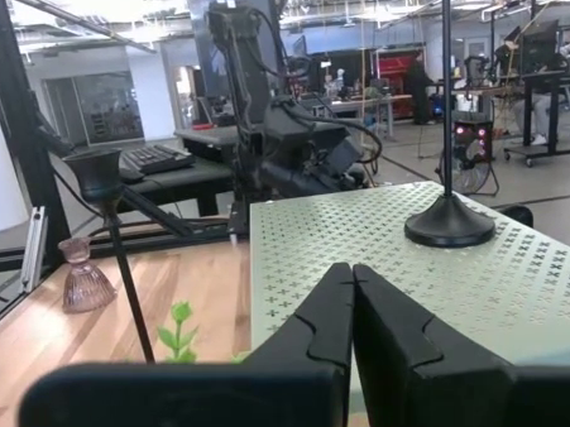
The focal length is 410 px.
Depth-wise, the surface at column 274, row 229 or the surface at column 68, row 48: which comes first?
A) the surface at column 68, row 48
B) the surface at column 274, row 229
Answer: B) the surface at column 274, row 229
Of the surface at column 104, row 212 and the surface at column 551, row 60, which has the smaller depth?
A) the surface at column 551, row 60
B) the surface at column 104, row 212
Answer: B) the surface at column 104, row 212
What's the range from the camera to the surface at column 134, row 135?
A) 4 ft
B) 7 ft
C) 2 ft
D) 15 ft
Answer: D) 15 ft
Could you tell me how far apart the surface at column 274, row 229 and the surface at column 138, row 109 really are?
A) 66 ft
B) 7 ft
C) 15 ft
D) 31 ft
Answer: C) 15 ft
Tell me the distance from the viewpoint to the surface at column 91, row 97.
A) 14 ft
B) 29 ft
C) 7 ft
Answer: A) 14 ft
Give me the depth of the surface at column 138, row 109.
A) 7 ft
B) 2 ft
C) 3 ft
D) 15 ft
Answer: D) 15 ft
